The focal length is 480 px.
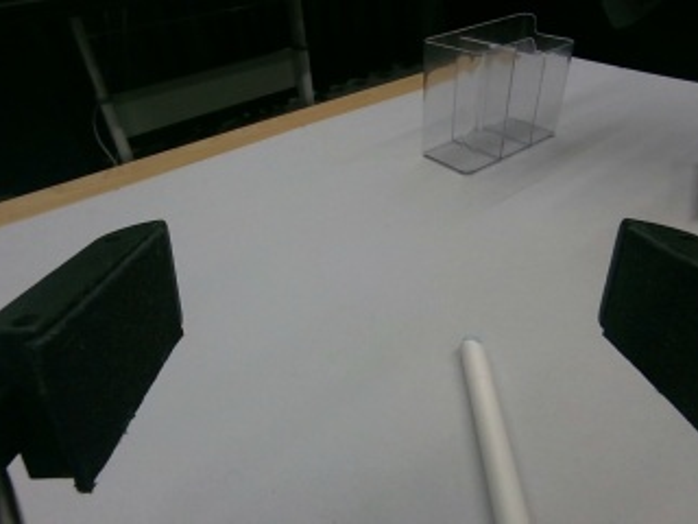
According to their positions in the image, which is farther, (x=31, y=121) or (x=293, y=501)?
(x=31, y=121)

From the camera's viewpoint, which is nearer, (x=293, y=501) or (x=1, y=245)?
(x=293, y=501)

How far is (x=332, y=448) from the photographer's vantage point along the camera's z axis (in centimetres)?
21.7

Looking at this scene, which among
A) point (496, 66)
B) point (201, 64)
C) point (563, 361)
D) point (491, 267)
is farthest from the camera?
point (201, 64)

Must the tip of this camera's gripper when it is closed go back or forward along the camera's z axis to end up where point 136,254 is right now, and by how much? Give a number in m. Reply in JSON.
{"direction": "back", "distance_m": 0.033}

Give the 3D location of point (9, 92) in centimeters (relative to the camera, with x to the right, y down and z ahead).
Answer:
(-118.1, -58.9, 165.2)

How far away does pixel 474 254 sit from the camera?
1.055 ft

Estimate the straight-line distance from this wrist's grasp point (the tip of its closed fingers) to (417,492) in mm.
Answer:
129

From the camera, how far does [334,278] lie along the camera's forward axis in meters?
0.31

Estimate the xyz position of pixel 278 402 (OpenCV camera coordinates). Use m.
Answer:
(-0.036, 0.071, 0.240)

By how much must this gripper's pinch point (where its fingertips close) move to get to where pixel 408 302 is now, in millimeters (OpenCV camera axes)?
(25, 23, 178)

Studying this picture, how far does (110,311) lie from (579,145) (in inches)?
18.13

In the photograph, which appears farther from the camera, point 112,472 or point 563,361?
point 563,361

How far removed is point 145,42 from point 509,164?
1.92m

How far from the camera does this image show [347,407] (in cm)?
23.4

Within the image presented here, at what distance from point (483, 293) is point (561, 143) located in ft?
0.78

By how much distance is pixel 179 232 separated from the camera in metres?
0.37

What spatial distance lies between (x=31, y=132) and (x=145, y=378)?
6.798 ft

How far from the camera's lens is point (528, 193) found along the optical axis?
0.38 m

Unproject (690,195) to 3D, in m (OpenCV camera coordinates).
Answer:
(0.262, -0.051, 0.357)

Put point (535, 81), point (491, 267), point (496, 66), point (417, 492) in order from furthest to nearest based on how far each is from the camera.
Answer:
point (535, 81), point (496, 66), point (491, 267), point (417, 492)

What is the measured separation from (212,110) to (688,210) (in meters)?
1.79

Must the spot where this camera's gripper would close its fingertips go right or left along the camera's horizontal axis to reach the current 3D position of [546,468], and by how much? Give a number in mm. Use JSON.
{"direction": "right", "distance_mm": 73}

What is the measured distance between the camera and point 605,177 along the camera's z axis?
1.270 feet

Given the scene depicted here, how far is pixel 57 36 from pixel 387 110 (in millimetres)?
1532

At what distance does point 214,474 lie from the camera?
211 millimetres

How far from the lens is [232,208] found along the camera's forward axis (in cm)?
39.9
